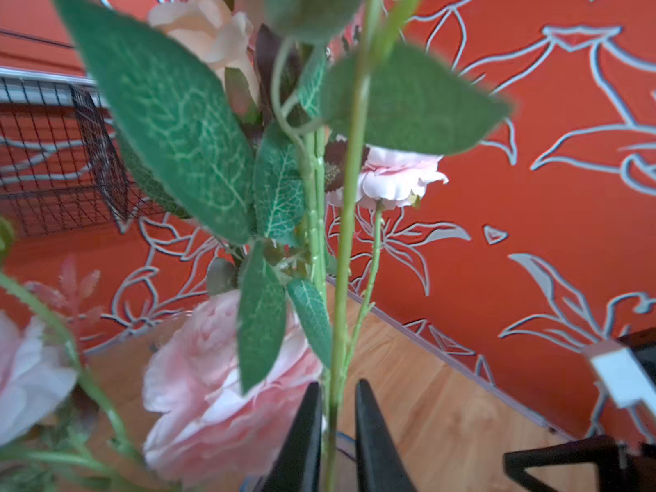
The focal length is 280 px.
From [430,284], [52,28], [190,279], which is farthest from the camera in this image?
[430,284]

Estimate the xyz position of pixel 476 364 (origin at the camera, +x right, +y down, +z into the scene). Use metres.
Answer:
(0.332, 0.248, 0.616)

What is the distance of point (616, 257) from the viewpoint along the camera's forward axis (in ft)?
1.370

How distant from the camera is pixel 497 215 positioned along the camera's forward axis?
0.512 m

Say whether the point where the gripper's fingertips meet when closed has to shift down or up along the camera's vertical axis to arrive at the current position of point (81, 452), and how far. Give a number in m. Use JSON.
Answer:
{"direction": "down", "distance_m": 0.024}

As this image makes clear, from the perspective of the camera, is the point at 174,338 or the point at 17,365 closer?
the point at 17,365

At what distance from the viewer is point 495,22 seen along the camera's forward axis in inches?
17.33

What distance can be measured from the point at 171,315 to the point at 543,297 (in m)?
0.733

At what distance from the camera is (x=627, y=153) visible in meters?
0.380

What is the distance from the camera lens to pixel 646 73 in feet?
1.143

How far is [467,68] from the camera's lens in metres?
0.484

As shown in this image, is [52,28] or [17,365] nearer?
[17,365]

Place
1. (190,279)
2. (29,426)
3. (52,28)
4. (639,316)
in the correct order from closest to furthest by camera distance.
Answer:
(29,426) → (52,28) → (639,316) → (190,279)

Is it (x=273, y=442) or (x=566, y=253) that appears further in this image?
(x=566, y=253)

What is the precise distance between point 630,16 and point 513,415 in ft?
1.937

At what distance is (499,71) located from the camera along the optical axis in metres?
0.453

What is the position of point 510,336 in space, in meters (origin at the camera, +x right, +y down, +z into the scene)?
(0.369, 0.170, 0.553)

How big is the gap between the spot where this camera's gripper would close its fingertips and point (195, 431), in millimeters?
50

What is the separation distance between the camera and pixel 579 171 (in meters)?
0.420

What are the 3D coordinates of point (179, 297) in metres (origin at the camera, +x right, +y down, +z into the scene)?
(-0.313, 0.101, 0.596)

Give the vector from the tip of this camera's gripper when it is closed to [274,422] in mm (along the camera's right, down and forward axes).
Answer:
(-21, 11, 5)

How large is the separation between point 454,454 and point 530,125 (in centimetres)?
50.6

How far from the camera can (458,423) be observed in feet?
1.523

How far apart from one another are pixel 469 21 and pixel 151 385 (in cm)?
63.1

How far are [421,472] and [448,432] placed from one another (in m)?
0.085

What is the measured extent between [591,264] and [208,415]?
1.917 ft

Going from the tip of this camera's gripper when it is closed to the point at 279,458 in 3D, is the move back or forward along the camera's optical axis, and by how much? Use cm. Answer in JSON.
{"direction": "back", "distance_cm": 3.1}
